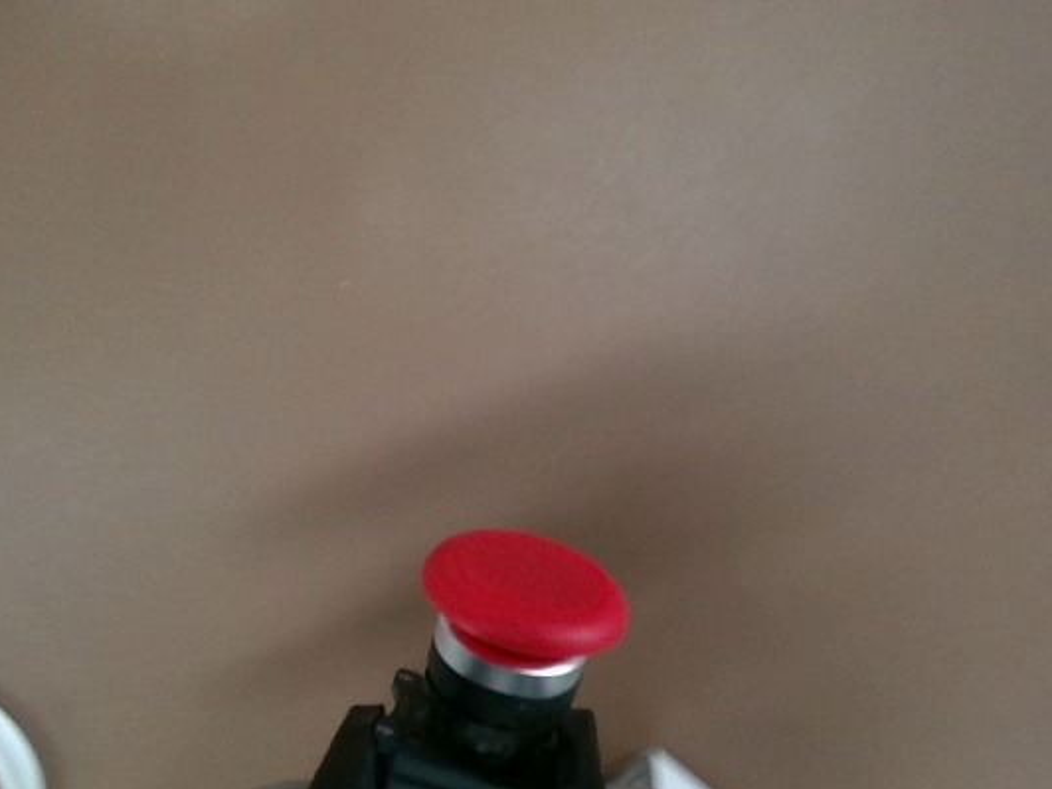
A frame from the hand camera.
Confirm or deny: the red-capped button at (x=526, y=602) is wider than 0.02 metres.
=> Yes.
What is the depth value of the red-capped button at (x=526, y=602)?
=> 5.4 inches.
